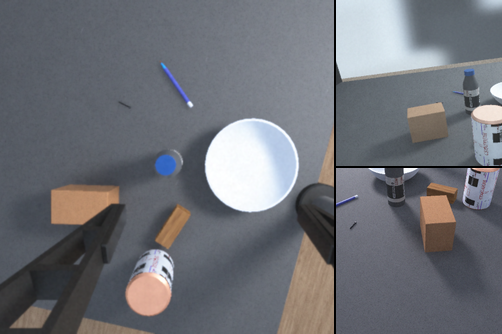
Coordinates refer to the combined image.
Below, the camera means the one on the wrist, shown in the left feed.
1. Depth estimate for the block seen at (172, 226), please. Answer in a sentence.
Judging by eye, the block seen at (172, 226) is 50.9 centimetres from the camera.
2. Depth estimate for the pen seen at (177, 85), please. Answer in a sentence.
Judging by eye, the pen seen at (177, 85) is 51.6 centimetres from the camera.
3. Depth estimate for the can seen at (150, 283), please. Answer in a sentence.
Judging by eye, the can seen at (150, 283) is 43.8 centimetres from the camera.
